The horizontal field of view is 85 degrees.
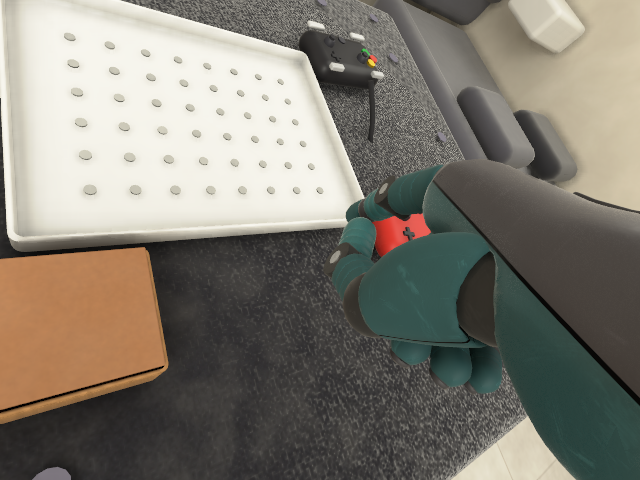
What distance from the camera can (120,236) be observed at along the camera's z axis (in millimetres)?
347

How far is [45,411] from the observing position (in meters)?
0.283

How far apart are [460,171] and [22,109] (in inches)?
18.01

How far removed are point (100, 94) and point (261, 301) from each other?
31.7cm

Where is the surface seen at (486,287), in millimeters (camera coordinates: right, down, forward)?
(35, 10, 75)

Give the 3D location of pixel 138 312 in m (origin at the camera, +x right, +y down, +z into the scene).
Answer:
(-0.150, 0.060, 0.291)

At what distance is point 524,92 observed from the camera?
2318 mm

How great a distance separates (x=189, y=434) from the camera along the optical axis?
0.327m

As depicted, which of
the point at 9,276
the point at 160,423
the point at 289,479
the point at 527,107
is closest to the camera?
the point at 9,276

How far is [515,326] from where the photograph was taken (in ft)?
0.207

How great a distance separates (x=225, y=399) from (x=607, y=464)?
36.0cm

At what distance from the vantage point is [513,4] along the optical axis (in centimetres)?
199.9

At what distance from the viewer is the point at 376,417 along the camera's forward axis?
43.6 centimetres

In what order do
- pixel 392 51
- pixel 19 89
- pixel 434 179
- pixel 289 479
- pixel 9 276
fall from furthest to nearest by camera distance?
1. pixel 392 51
2. pixel 19 89
3. pixel 289 479
4. pixel 9 276
5. pixel 434 179

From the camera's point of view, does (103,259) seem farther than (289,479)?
No

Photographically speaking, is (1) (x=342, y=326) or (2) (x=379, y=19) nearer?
(1) (x=342, y=326)

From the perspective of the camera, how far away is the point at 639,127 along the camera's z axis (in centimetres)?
187.9

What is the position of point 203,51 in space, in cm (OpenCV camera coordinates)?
(-18.2, -29.4, 54.8)

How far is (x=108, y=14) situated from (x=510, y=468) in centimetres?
194.9

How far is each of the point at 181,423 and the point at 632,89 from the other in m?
2.583

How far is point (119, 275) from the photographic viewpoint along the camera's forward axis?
29.6 cm

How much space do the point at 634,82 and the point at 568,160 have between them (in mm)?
475
